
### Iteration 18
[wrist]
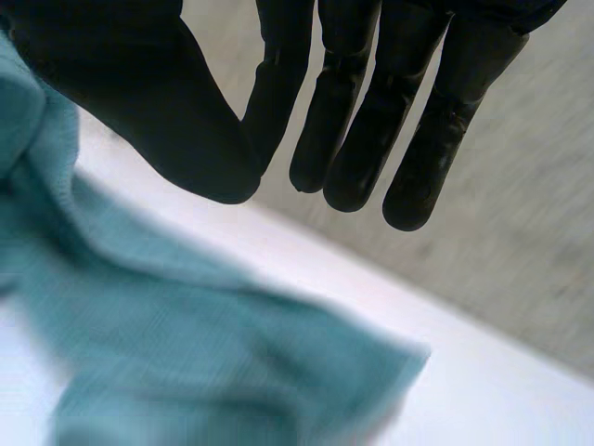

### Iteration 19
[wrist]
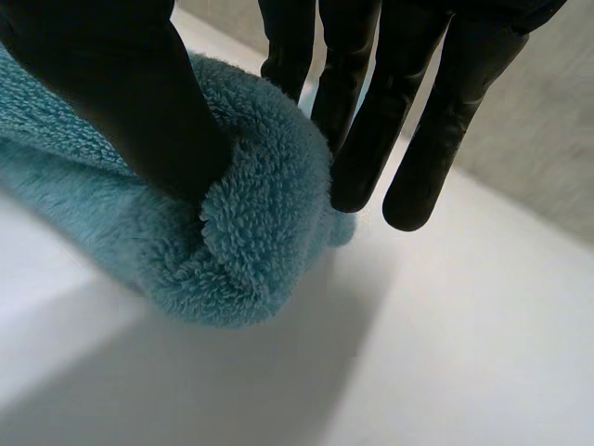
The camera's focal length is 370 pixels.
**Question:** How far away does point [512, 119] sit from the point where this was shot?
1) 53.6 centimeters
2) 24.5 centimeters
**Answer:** 1

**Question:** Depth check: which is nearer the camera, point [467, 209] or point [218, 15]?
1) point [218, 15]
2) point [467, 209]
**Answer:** 2

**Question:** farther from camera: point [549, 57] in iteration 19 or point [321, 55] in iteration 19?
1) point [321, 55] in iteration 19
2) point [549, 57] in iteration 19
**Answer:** 1

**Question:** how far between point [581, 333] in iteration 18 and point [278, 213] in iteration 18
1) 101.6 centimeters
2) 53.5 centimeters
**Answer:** 2

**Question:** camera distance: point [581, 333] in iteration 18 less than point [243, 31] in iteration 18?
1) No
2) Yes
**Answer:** 2

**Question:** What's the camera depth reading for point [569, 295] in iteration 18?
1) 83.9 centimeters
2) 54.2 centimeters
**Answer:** 2

